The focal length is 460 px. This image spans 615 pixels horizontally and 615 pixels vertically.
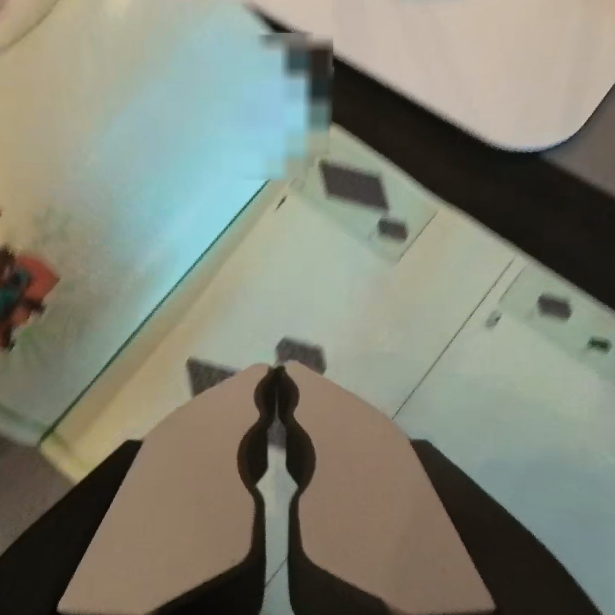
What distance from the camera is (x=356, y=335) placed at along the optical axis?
181 millimetres

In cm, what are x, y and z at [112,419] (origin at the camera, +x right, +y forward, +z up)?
(-7.5, 16.6, -4.3)

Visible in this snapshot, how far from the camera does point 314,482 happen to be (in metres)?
0.081

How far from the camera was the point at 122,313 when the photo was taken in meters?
0.172

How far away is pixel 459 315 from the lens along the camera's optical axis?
18.5 cm

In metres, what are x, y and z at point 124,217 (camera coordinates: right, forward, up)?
(-0.066, 0.168, 0.030)

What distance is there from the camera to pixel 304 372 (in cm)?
11.9

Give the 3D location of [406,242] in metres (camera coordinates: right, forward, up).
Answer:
(0.039, 0.196, 0.024)

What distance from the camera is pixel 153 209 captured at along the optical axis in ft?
0.571

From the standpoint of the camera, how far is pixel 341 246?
0.195 m

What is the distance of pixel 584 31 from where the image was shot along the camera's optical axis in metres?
0.236

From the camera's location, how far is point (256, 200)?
20.2 centimetres
